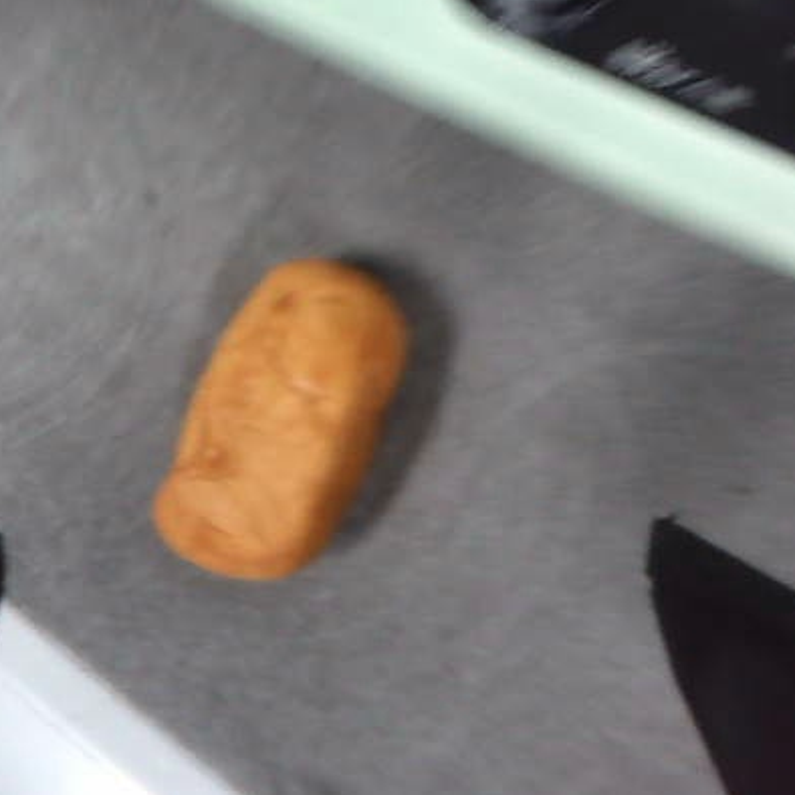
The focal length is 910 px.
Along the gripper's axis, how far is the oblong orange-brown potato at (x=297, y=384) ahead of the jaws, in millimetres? 111
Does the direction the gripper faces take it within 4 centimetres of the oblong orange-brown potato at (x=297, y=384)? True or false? True.
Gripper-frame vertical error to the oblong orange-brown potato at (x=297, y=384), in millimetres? 25 down
